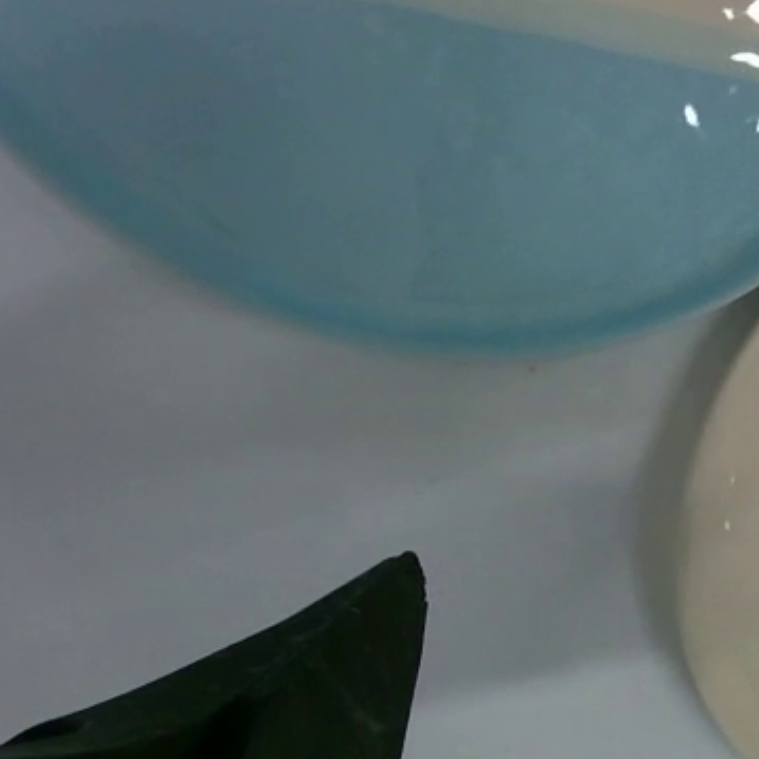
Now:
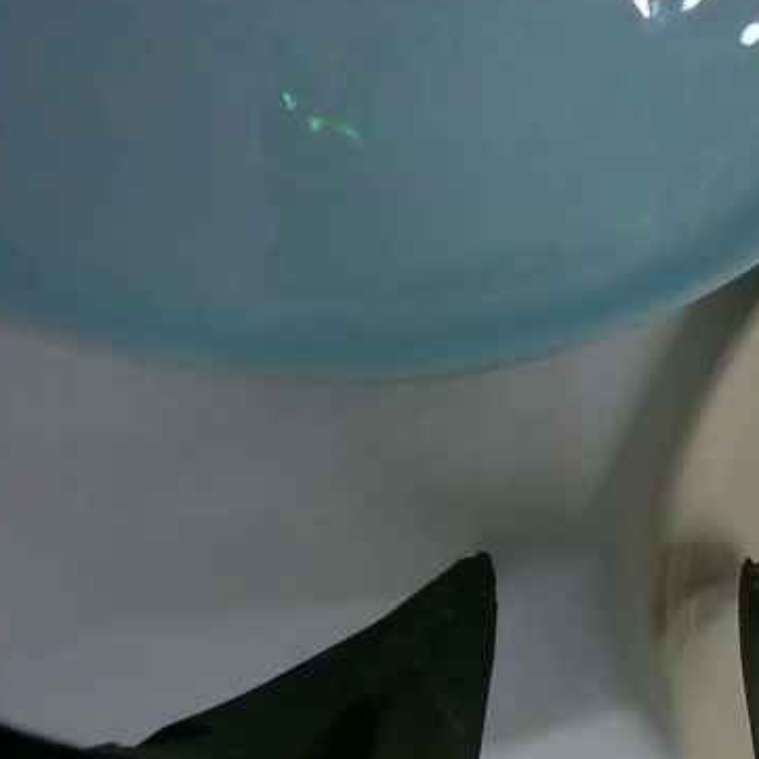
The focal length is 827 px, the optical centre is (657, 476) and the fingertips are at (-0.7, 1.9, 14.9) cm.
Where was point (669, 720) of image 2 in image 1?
[692, 665]
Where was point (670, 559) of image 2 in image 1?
[690, 521]
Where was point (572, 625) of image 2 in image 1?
[612, 577]
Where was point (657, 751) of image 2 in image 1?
[683, 695]
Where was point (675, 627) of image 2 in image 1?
[693, 582]
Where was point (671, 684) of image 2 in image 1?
[690, 631]
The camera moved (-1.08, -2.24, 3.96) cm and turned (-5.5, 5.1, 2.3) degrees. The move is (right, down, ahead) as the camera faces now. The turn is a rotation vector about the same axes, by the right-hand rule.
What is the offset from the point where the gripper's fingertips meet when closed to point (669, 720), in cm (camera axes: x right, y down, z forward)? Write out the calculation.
Match in image 1: (692, 665)
Lens distortion: small
Without the rotation = (692, 665) rotated by (5.5, -5.1, -2.3) degrees = (624, 583)
Parallax in y = 583 - 720 = -137 px
Pixels from centre = 583 - 476 = 107 px
Depth = (focal length × move down - pixels from centre × move ahead) / parallax = (827 × (-2.24) - 107 × 3.96) / (-137) = (-1852.48 - 423.72) / (-137) = -2276.2 / (-137) = 16.6 cm
Right of the camera = (x - centre x) × depth / focal length = (669 - 657) × 16.6 / 827 = 0.2 cm
Down from the camera = (y - centre y) × depth / focal length = (720 - 476) × 16.6 / 827 = 4.9 cm
From the fingertips = (right, down, depth) - fingertips = (0.2, 4.9, 16.6) - (-0.7, 1.9, 14.9) = (0.9, 3.0, 1.7) cm
Is that point where the fingertips would close? no
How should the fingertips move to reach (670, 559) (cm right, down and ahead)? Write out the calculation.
Match in image 1: (690, 521)
Lens distortion: small
Without the rotation = (690, 521) rotated by (5.5, -5.1, -2.3) degrees = (616, 442)
Parallax in y = 442 - 559 = -117 px
Pixels from centre = 442 - 476 = -34 px
Depth = (focal length × move down - pixels from centre × move ahead) / parallax = (827 × (-2.24) - (-34) × 3.96) / (-117) = (-1852.48 - (-134.64)) / (-117) = -1717.84 / (-117) = 14.7 cm
Right of the camera = (x - centre x) × depth / focal length = (670 - 657) × 14.7 / 827 = 0.2 cm
Down from the camera = (y - centre y) × depth / focal length = (559 - 476) × 14.7 / 827 = 1.5 cm
From the fingertips = (right, down, depth) - fingertips = (0.2, 1.5, 14.7) - (-0.7, 1.9, 14.9) = (0.9, -0.4, -0.2) cm
Is that point where the fingertips would close? yes
